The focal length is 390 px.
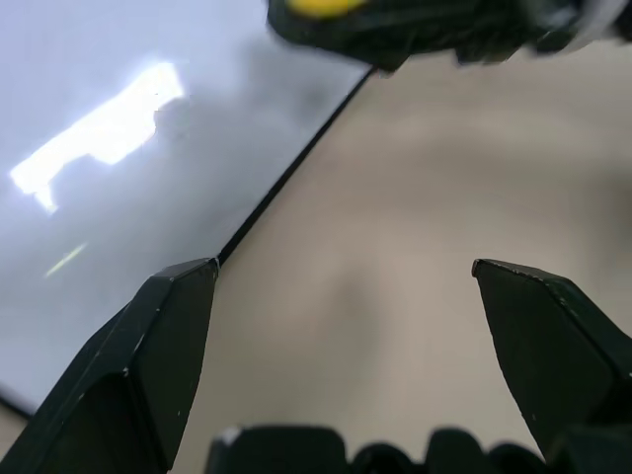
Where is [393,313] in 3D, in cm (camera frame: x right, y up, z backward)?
(3.4, -3.3, -17.1)

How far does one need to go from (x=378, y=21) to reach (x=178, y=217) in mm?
100

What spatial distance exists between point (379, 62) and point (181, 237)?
0.099m

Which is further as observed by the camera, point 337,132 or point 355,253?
point 337,132

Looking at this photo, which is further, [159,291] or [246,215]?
[246,215]

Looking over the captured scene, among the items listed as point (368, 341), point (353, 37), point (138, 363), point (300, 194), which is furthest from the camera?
point (300, 194)

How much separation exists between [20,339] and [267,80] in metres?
0.154

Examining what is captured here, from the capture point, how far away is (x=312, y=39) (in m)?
0.125

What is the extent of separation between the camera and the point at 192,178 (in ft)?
0.523

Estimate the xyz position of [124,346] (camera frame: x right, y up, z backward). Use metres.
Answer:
(-0.031, -0.017, -0.062)

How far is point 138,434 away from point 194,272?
0.109 ft

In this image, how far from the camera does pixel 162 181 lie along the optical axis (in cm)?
15.1

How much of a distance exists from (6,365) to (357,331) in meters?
0.120

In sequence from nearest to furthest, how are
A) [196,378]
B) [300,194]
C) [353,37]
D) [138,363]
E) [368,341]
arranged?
1. [138,363]
2. [196,378]
3. [353,37]
4. [368,341]
5. [300,194]

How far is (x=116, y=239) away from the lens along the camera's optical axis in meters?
0.136

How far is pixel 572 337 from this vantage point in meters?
0.067

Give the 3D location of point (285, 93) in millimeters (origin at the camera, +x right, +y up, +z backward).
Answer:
(-17, 76, -204)

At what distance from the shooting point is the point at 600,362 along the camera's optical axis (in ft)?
0.201

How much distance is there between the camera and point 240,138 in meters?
0.180

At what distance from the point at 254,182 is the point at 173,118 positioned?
44mm

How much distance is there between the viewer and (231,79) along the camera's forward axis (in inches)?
7.37

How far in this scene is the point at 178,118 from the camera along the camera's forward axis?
16.5 centimetres

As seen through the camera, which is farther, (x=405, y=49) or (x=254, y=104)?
(x=254, y=104)
